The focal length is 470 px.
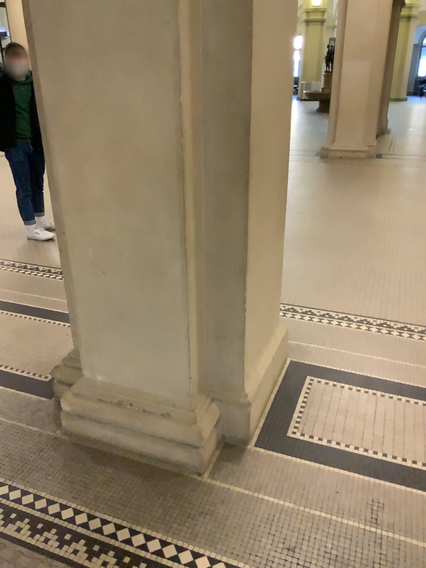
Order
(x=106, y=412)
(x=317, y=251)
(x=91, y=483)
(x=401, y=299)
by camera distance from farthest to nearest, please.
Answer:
(x=317, y=251) → (x=401, y=299) → (x=106, y=412) → (x=91, y=483)

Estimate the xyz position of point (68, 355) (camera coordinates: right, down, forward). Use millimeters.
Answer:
(-828, 446, 2713)

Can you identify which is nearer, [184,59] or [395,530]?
[184,59]

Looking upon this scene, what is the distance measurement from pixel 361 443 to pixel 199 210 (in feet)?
4.14

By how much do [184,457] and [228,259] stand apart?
33.3 inches

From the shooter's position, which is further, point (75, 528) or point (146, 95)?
point (75, 528)

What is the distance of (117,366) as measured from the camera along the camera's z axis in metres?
2.04

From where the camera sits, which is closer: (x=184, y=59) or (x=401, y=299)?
(x=184, y=59)

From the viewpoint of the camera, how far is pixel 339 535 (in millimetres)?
1685

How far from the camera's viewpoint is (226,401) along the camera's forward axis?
2084 millimetres

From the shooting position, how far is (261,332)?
212 cm

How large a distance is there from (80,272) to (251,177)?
2.59ft

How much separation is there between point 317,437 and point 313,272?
6.49ft

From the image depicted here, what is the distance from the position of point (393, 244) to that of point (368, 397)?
2504 millimetres

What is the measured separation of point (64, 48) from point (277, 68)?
80 cm

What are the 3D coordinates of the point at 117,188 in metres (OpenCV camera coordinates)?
(-0.34, -0.32, 1.69)

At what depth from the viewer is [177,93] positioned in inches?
59.3

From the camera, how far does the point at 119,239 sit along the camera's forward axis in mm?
1780

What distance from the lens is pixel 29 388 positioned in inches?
98.3

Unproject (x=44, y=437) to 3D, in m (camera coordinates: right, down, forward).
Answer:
(-0.77, 0.73, 2.15)

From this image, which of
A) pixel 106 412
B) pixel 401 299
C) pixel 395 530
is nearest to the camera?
pixel 395 530

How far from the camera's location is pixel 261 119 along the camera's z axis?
5.42 feet

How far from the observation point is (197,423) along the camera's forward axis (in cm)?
194
